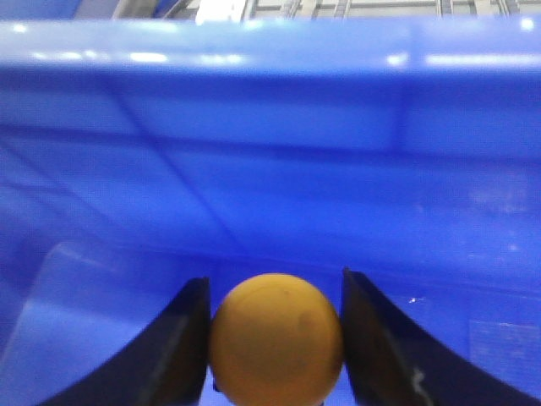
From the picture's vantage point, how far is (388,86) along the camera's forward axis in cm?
7.9

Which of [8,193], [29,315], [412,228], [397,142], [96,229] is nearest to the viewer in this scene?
[397,142]

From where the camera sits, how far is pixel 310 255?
0.618ft

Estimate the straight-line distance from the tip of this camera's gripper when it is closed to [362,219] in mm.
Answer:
43

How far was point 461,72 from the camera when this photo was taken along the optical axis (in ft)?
0.242

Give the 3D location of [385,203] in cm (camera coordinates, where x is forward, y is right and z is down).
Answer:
(12.4, 3.3, 0.3)

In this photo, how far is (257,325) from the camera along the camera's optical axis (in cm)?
10.0

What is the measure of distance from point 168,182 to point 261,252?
7.6 centimetres

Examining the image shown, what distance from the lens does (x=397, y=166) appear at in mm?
104

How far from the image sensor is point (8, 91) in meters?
0.108

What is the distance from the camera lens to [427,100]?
0.081m

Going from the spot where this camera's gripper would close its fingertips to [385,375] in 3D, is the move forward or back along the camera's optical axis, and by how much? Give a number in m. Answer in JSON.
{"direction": "back", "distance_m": 0.038}

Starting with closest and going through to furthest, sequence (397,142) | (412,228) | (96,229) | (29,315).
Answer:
(397,142)
(412,228)
(96,229)
(29,315)

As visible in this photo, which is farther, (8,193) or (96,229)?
(96,229)

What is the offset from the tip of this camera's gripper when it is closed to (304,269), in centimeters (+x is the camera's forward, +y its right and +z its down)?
(9.0, 1.5, 0.6)

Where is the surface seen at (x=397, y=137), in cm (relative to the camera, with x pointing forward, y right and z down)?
(9.3, 2.8, -1.3)

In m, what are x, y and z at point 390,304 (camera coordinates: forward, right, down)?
(0.095, 0.027, 0.025)

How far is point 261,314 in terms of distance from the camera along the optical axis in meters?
0.101

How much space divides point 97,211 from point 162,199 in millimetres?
45

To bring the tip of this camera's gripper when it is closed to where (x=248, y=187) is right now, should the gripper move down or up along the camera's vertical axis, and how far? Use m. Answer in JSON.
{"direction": "up", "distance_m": 0.034}

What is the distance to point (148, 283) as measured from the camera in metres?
0.228

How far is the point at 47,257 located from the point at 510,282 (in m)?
0.240

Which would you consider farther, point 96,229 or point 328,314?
point 96,229

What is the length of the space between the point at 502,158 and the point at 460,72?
0.097ft

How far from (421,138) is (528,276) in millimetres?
103

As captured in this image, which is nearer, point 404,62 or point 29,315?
point 404,62

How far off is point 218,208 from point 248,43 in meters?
0.081
